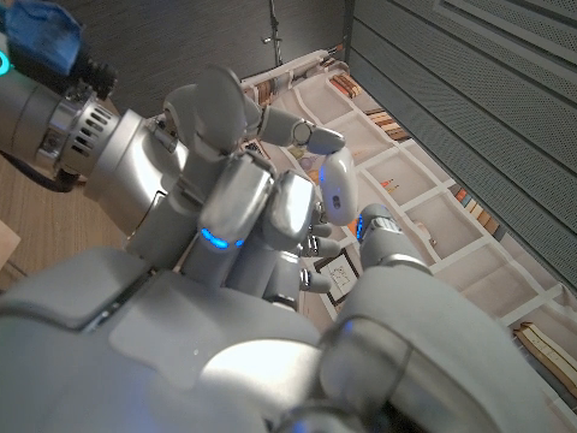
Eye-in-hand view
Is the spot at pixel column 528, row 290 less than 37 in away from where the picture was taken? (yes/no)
Yes.
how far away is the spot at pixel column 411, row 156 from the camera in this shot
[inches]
Depth: 35.2 in.
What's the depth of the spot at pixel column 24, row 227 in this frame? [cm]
It's 26.0 cm away.
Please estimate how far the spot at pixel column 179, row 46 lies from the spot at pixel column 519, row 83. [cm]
Around 181.8 cm, point to point.
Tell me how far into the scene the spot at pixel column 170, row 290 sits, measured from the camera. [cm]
Somewhere near 6.6 cm.
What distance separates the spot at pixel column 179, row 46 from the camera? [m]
Roughly 1.711 m from the viewpoint.
